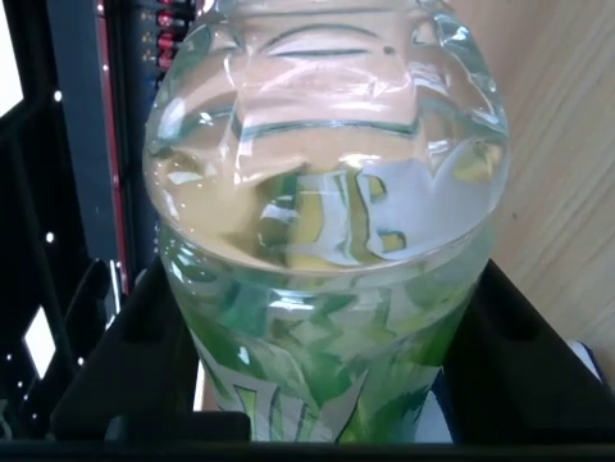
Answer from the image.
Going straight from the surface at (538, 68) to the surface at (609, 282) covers 11.9 cm.
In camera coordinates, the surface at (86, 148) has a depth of 188.6 cm.
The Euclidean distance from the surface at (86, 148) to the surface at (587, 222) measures 209.0 cm.
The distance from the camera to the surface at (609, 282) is 17.2 cm.
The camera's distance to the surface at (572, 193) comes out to 19.6 cm.
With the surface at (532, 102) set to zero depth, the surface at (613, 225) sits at -5.5 cm.
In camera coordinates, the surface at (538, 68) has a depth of 22.7 cm.
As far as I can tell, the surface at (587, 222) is 18.6 cm from the camera.
